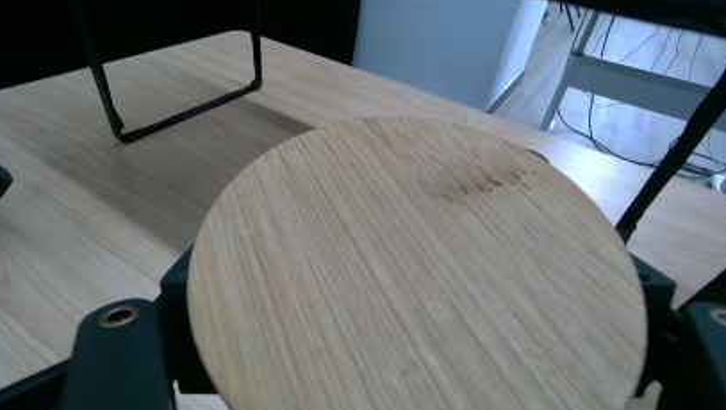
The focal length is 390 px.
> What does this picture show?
It shows a close view of a round, light wooden disc with black gripper parts on either side, over a wooden tabletop with a black wire frame and some cables on the floor in the background.
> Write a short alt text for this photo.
A round wooden disc sits between black gripper parts above a light wood-grain table.
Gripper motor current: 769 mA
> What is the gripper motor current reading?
769 mA
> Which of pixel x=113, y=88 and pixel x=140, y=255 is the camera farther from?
pixel x=113, y=88
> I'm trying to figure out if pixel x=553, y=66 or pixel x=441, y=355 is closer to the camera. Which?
pixel x=441, y=355
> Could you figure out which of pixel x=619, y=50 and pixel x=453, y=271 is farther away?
pixel x=619, y=50
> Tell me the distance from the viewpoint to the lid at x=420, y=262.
7.0 centimetres
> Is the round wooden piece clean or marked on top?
Marked with small dark reddish spots
